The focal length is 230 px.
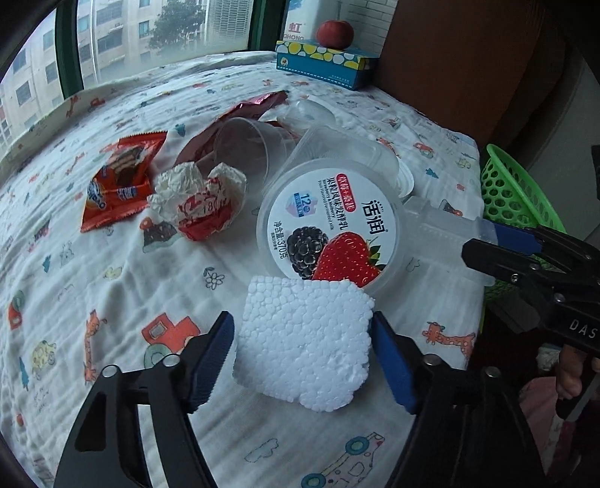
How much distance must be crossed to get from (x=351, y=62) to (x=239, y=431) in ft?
1.853

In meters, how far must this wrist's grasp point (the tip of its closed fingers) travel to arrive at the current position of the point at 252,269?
0.044

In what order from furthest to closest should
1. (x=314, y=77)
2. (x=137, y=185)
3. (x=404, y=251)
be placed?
(x=314, y=77), (x=137, y=185), (x=404, y=251)

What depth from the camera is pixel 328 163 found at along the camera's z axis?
0.133 metres

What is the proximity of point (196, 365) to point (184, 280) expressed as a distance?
0.266 ft

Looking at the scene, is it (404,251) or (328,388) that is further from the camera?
(404,251)

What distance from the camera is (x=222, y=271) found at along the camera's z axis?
14.5cm

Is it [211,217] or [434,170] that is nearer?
[211,217]

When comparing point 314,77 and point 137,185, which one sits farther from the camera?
point 314,77

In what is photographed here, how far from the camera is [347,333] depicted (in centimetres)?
9.8

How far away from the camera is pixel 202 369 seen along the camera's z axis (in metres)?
0.071

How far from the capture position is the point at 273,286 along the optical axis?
0.109 metres

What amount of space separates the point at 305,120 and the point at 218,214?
151 mm

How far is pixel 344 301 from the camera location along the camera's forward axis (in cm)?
10.3

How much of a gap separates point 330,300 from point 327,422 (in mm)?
70

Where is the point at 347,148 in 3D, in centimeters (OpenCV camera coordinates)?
(3.8, -8.5, 16.7)

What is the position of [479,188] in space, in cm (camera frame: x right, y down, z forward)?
(26.2, -9.7, 25.0)

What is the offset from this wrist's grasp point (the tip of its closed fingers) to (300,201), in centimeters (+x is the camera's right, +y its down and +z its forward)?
(0.1, -6.6, 0.2)

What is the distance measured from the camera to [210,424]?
3.70 inches

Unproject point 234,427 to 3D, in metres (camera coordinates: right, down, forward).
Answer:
(-0.035, 0.093, 0.096)

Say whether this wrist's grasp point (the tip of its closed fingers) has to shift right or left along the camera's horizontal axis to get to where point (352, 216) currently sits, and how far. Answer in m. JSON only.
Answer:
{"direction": "right", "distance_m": 0.030}

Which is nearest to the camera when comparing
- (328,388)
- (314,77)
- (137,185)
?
(328,388)

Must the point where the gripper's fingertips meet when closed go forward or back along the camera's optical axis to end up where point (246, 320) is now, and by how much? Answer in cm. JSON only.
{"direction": "back", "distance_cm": 2.5}

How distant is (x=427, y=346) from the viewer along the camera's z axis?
12.7 cm

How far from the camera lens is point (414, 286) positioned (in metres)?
0.153

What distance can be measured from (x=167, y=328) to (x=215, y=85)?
44.5 cm

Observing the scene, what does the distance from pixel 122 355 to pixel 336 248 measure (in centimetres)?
14.9
